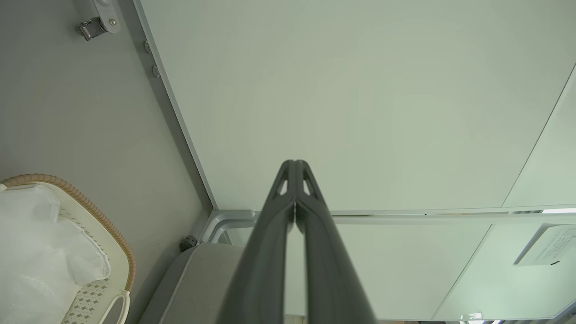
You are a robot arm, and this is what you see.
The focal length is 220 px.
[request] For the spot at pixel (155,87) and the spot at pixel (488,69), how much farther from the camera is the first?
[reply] 181 millimeters
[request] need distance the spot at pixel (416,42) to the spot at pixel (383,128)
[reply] 232 millimeters
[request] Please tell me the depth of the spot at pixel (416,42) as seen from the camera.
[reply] 539 millimeters
